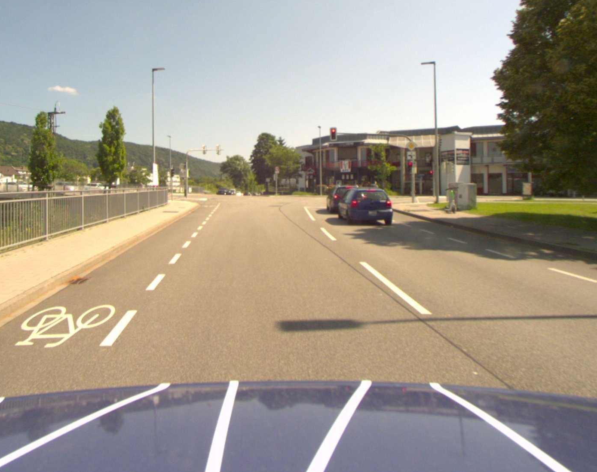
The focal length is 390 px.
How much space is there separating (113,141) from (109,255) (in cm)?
1183

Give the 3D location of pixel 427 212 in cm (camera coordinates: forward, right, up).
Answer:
(2070, 610, 129)

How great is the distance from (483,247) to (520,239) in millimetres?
1394

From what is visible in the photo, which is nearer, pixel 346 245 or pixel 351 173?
pixel 346 245

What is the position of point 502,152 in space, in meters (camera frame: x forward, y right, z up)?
(15.92, 7.46, 3.23)

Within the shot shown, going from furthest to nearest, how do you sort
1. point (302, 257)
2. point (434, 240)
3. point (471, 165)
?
1. point (471, 165)
2. point (434, 240)
3. point (302, 257)

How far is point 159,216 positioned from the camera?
18.3 meters

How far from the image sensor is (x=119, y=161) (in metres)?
18.5

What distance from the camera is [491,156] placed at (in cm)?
5194

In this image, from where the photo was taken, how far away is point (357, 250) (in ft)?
32.4

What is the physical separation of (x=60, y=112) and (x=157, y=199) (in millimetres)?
13991

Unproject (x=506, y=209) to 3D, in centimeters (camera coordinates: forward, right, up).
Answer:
(2079, 972, 143)

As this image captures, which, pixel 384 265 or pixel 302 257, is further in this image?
pixel 302 257

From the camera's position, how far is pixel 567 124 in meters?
12.5

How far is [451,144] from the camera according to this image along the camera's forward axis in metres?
51.2

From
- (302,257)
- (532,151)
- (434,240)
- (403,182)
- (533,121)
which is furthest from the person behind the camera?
(403,182)

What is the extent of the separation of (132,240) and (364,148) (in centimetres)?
5295

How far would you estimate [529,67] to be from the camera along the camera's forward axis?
42.4 feet

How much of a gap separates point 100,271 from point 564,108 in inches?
490

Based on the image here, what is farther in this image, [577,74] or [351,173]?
[351,173]

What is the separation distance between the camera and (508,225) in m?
14.9

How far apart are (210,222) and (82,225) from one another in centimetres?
608

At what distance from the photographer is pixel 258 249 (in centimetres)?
995
